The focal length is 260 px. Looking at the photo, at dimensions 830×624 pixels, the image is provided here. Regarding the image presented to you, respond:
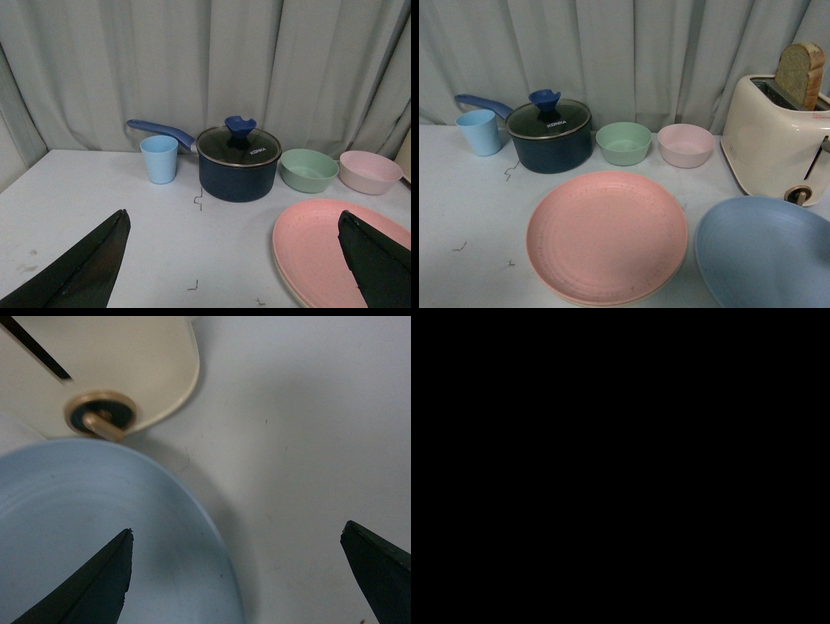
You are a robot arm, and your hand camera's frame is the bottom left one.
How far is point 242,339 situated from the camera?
21.0 centimetres

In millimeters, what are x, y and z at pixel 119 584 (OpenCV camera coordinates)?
(-31, 39, 90)

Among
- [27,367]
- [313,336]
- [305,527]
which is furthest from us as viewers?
[313,336]

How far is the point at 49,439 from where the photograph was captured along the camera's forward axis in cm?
16.8

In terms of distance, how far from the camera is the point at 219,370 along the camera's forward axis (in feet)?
0.667

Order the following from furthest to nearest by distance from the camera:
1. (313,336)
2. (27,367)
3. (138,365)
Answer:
(313,336)
(138,365)
(27,367)

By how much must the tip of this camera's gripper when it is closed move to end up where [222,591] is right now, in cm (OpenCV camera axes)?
(0.0, 3.9, 3.2)

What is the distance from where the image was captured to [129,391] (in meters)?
0.143

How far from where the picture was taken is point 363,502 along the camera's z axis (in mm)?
159

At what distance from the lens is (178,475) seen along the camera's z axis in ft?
0.587

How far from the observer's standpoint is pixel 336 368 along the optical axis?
190mm

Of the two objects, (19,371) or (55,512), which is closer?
(19,371)

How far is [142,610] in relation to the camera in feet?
0.485

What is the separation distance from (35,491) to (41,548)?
42mm

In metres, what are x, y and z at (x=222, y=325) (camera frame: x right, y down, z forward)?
(0.014, -0.126, 0.217)

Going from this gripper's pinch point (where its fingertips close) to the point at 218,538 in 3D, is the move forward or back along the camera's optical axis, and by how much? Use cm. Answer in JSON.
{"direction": "forward", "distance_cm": 3.0}

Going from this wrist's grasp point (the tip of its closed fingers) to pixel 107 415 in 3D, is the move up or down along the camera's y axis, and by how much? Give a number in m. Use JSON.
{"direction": "up", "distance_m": 0.055}

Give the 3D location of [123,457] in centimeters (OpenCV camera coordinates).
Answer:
(-5.1, -1.0, 15.8)

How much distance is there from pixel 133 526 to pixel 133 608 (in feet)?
0.157

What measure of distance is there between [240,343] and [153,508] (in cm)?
15.1

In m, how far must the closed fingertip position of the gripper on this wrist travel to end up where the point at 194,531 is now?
0.047

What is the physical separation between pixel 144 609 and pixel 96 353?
13.9 centimetres

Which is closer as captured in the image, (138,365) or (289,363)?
(138,365)

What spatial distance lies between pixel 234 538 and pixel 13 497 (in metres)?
0.158

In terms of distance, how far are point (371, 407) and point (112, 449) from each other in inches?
6.97

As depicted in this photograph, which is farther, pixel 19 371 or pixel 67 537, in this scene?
pixel 67 537

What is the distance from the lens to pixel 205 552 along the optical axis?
0.141 meters
